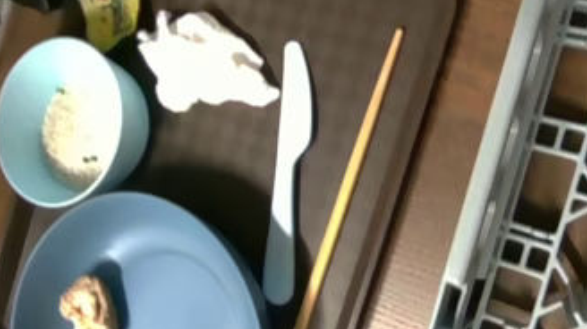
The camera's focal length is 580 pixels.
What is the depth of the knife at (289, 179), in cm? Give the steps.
Physical span ≈ 16.9 cm
Edge pixels: (277, 305), (302, 48)
Span in the image = sqrt((302 - 277)^2 + (305 - 48)^2) = 258 px
Depth = focal length * physical span / span in the image = 580 * 16.9 / 258 = 38.0 cm
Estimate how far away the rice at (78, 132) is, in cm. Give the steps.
Physical span ≈ 6.9 cm
Edge pixels: (63, 181), (91, 95)
Span in the image = sqrt((91 - 63)^2 + (181 - 95)^2) = 90 px
Depth = focal length * physical span / span in the image = 580 * 6.9 / 90 = 44.5 cm
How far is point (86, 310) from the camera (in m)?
0.411
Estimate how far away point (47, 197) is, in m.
0.414
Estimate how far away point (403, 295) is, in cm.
35.3
